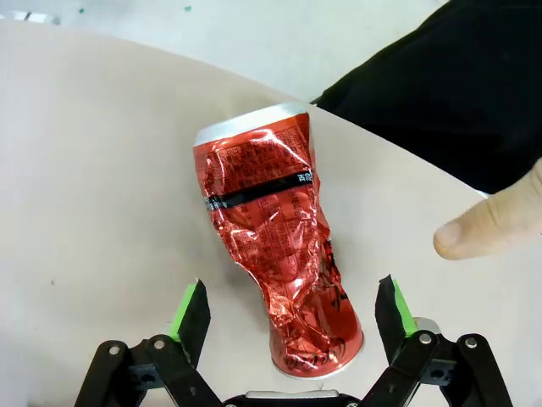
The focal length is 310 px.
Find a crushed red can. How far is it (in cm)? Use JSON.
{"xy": [258, 181], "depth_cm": 11.5}
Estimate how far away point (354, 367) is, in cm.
19.2
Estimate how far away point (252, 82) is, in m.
0.150
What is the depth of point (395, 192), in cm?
17.4
